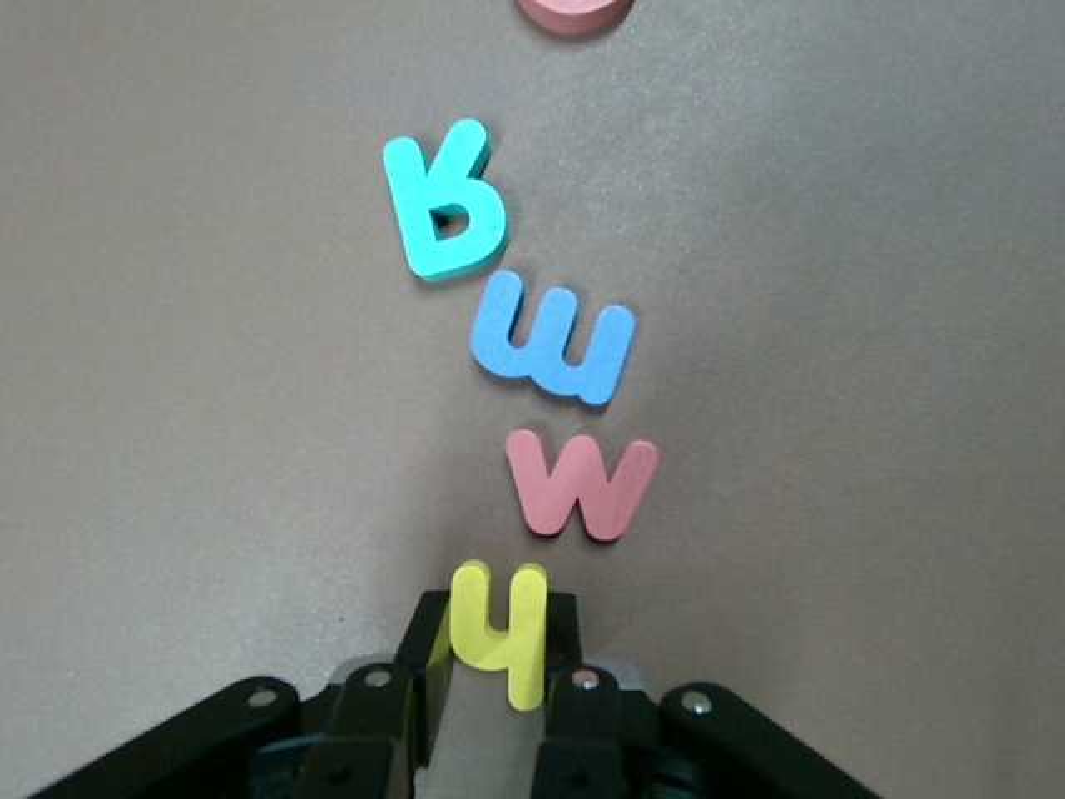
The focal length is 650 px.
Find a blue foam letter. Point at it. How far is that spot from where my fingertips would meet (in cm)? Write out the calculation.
Where the fingertips would meet: at (497, 650), depth ≈ 16.4 cm
Blue foam letter: at (445, 190), depth ≈ 15.4 cm
Ahead = object depth - fingertip depth = 15.4 - 16.4 = -1.0 cm
Right of the fingertips ≈ -1.2 cm
Down from the fingertips ≈ -11.4 cm
Total distance = √(ahead² + right² + down²) = √((-1.0)² + (-1.2)² + (-11.4)²) = 11.5 cm
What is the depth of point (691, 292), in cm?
15.7
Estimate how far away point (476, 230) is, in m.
0.153
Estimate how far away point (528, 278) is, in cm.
16.0
